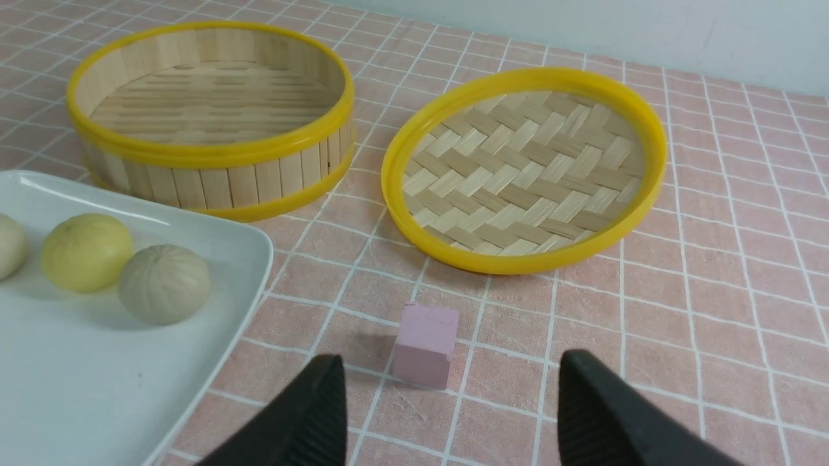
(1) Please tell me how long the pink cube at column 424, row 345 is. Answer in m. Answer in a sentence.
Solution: The estimate for the length of the pink cube at column 424, row 345 is 0.047 m.
